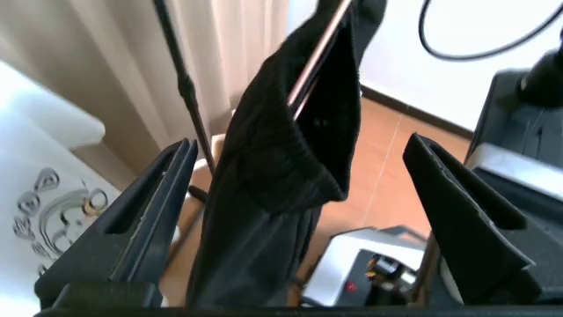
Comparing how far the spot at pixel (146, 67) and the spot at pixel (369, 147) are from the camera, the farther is the spot at pixel (369, 147).
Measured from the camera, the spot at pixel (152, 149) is 0.98 metres away.
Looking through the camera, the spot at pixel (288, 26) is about 1.62 metres away.
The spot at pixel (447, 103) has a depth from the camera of 1.51 metres.
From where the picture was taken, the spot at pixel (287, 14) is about 1.56 metres away.
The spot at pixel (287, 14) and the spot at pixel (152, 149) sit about 1.05 metres from each other.
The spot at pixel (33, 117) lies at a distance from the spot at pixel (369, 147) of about 1.42 metres.
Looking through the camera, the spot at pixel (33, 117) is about 0.48 metres away.
